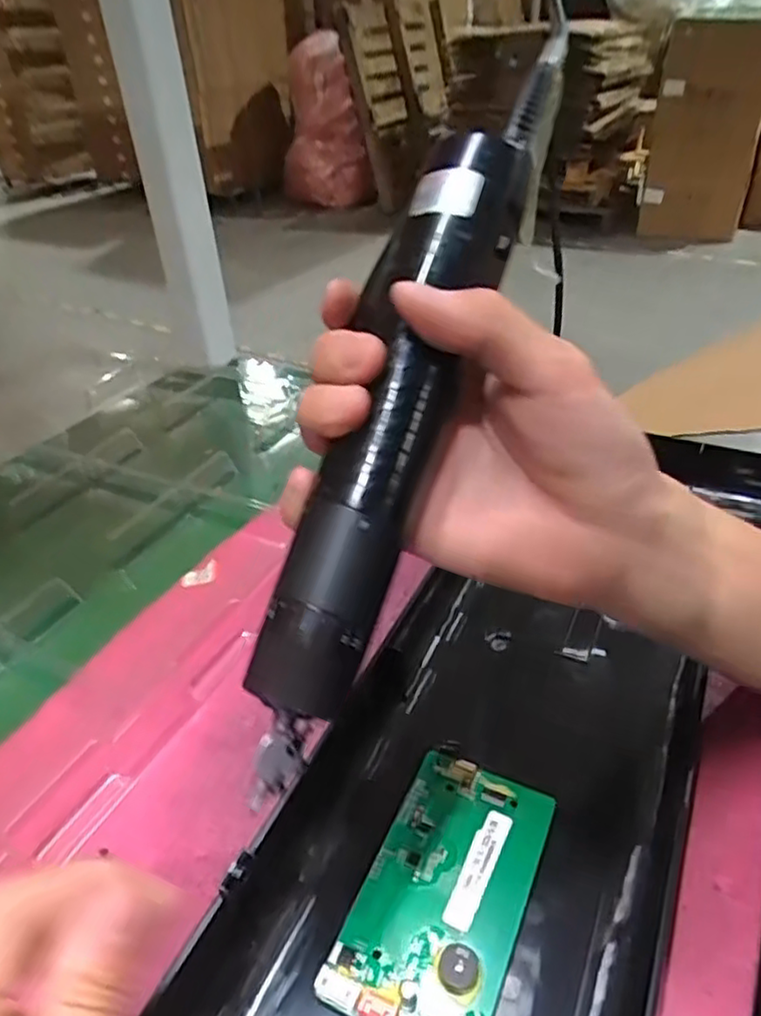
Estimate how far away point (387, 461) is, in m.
0.209
